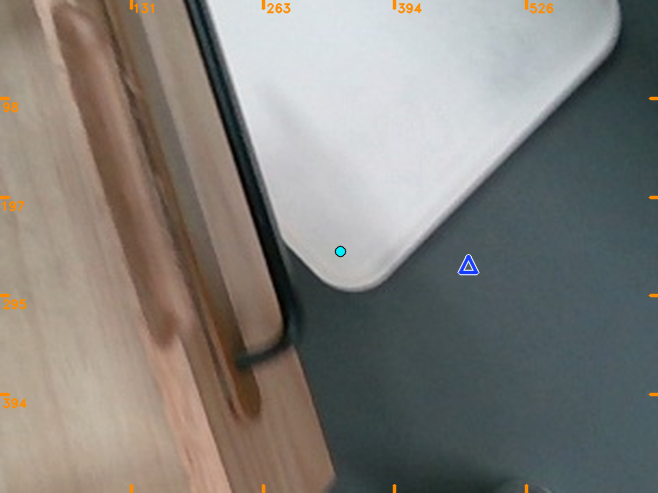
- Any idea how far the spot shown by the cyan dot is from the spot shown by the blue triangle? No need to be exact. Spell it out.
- Nine centimetres
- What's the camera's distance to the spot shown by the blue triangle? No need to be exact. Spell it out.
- Fifty-seven centimetres
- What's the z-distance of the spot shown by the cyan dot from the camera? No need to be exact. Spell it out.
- Fifty-nine centimetres
